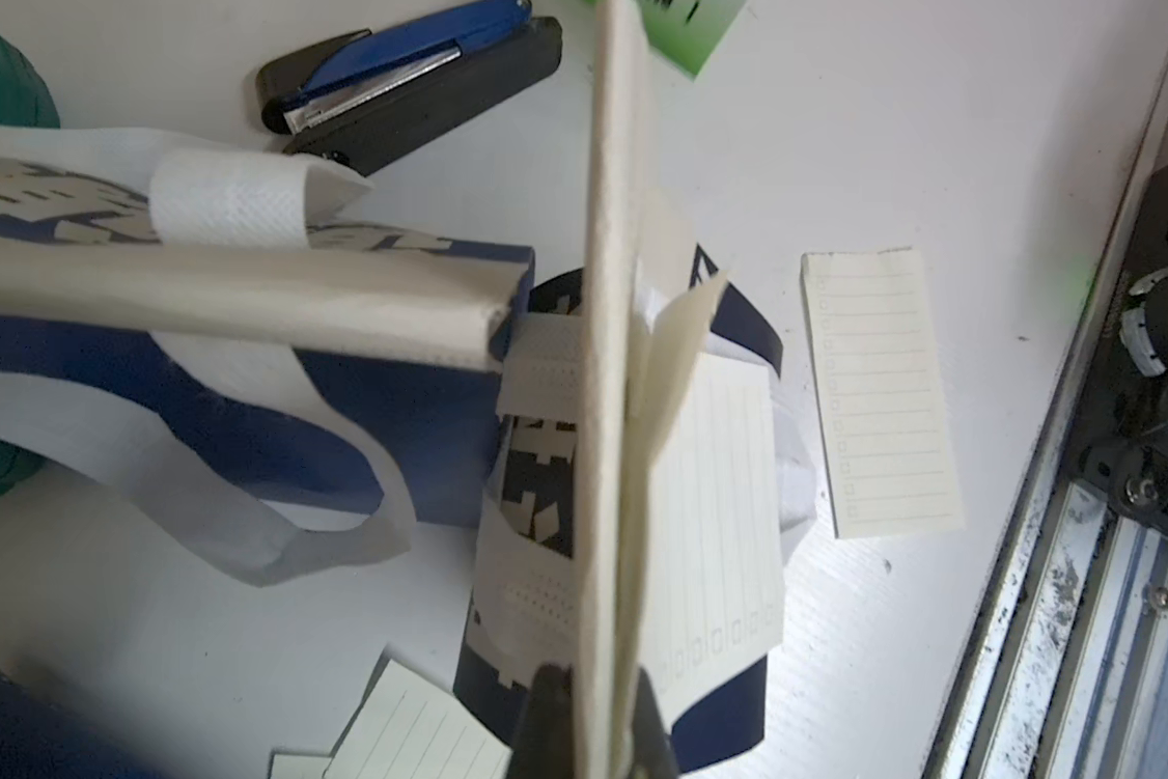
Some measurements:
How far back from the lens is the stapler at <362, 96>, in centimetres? Roughly 35 cm
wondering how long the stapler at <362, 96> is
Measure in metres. Roughly 0.15 m
